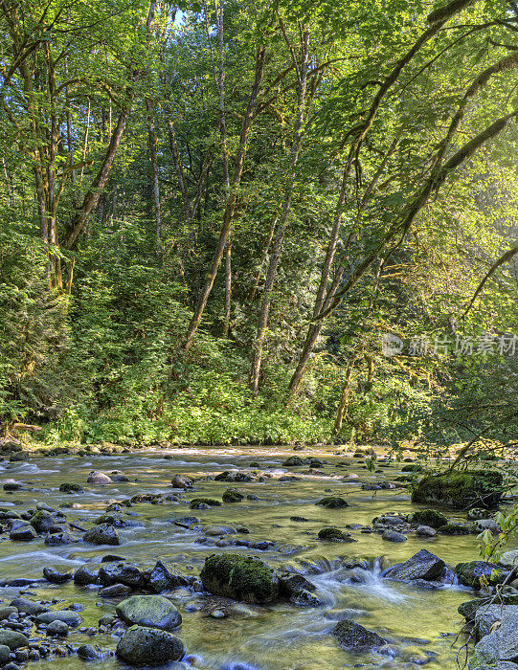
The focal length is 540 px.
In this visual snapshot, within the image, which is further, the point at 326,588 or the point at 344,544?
the point at 344,544

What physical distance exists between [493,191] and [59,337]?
1231 cm

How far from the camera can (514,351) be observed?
634 centimetres

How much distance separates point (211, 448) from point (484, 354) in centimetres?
1203

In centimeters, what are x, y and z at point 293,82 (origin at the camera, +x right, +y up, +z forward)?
(124, 910, 1977)

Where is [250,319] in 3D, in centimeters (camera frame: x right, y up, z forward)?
(-35, 63, 2172)

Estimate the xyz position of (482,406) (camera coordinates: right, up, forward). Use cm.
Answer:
(248, -79, 603)

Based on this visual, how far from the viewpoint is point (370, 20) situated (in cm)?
669

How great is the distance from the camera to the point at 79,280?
18.3 meters

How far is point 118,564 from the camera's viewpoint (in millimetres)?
5039

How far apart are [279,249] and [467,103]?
1321 cm

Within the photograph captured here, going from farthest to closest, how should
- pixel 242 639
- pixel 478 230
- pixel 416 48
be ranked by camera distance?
pixel 478 230, pixel 416 48, pixel 242 639

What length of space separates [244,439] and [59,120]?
1201cm

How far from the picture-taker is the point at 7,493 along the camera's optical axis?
28.6 feet

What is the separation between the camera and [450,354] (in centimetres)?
619

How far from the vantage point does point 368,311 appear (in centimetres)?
461

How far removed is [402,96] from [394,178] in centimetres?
110

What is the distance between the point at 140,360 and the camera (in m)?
17.9

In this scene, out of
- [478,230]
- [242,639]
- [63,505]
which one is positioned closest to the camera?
[242,639]

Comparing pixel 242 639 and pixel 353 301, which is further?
pixel 353 301

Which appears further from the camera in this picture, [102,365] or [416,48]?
[102,365]

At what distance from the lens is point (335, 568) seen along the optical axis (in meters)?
5.75

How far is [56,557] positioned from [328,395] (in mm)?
15756
